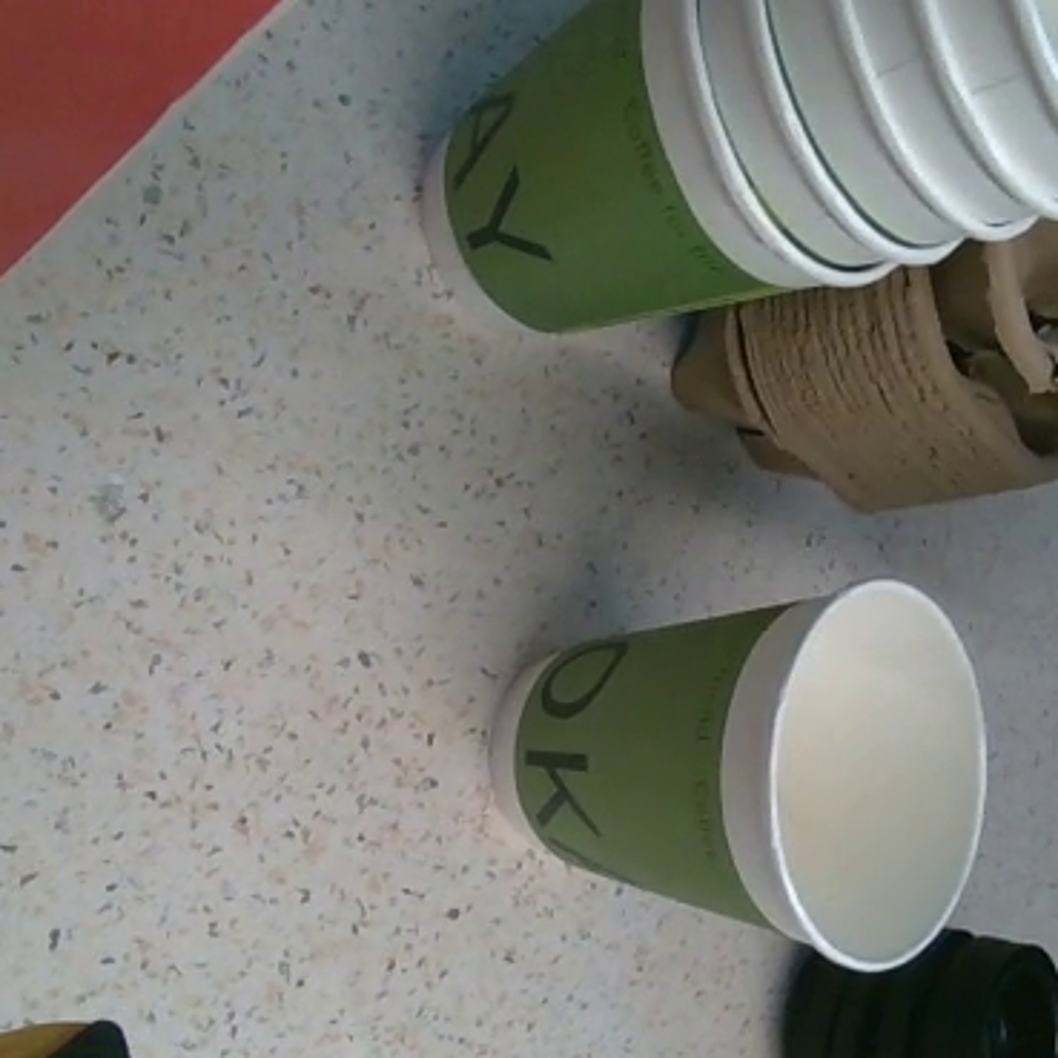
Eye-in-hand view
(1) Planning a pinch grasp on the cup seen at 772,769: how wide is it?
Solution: 3.0 inches
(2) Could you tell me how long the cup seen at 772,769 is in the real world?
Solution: 4.7 inches
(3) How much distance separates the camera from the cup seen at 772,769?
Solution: 8.8 inches
